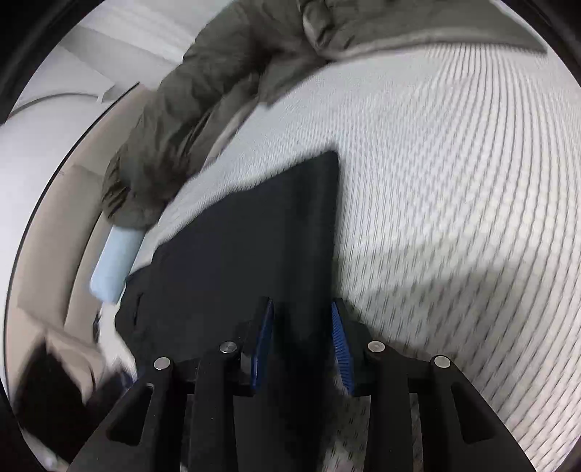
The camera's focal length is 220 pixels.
From pixel [170, 158], how far is pixel [117, 273], in cm? No need to be exact. 53 centimetres
From pixel [229, 119], how far is pixel [312, 88], in cm? No need to be exact. 26 centimetres
From pixel [173, 163], how far is pixel [230, 183], in cm? No need to be exact. 30 centimetres
Give the depth of pixel [289, 116] relative to the camera. Measure in cm. No need to be exact. 37 centimetres
I'm checking: pixel [117, 273] further than 53 centimetres from the camera? Yes or no? Yes
